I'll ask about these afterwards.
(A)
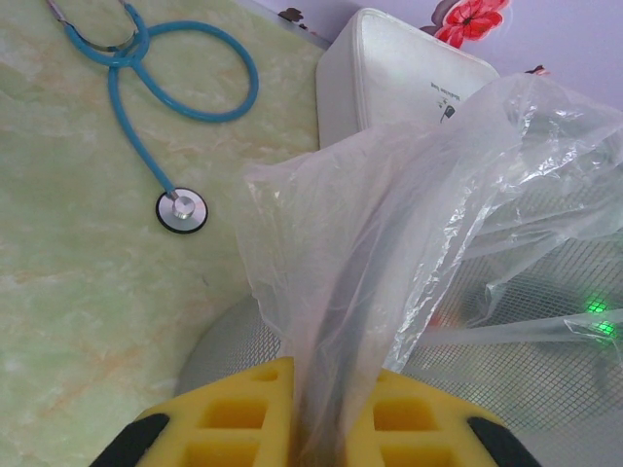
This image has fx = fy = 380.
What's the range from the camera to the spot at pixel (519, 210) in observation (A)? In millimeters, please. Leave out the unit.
173
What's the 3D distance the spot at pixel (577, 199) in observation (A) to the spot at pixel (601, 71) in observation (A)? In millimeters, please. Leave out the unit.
537
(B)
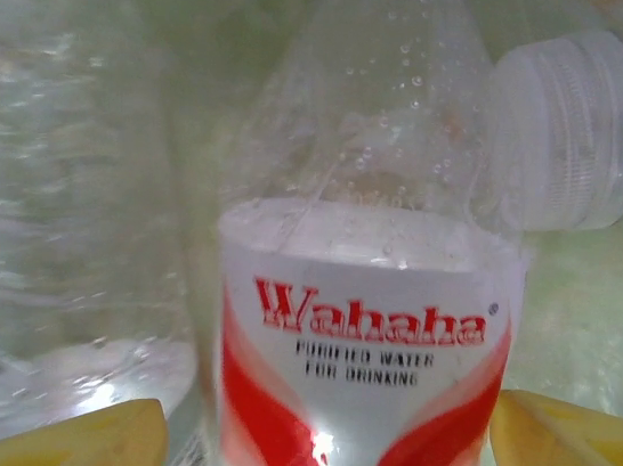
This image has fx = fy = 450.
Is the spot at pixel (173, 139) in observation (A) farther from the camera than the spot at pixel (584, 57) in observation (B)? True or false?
true
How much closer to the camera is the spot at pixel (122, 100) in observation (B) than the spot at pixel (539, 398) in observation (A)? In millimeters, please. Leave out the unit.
93
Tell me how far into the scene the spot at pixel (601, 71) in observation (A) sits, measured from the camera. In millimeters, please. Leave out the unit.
557
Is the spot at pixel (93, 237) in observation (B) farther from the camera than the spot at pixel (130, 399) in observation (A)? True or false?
false
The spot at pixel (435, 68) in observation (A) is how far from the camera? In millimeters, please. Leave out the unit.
465
